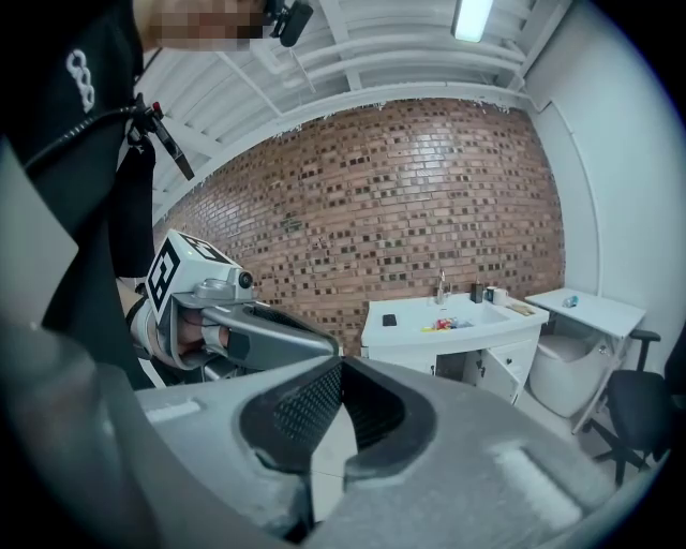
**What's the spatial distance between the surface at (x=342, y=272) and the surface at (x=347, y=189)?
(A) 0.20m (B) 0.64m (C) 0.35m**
(B) 0.64m

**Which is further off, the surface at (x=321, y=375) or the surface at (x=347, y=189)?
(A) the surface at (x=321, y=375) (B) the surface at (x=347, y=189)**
(B) the surface at (x=347, y=189)

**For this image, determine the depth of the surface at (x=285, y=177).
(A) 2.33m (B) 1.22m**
(B) 1.22m

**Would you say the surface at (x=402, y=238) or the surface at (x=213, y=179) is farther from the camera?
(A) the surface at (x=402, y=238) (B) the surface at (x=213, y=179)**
(B) the surface at (x=213, y=179)

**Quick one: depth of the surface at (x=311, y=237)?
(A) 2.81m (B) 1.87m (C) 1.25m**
(C) 1.25m

